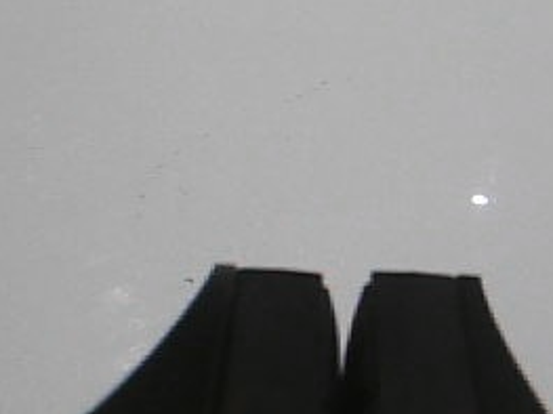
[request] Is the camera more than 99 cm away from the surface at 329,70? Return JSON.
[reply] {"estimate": false}
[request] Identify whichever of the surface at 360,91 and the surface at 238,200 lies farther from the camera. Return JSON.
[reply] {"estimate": "surface at 360,91"}
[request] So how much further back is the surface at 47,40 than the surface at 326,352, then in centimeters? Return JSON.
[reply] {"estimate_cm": 39.8}
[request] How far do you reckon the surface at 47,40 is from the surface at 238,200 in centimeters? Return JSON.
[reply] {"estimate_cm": 15.8}
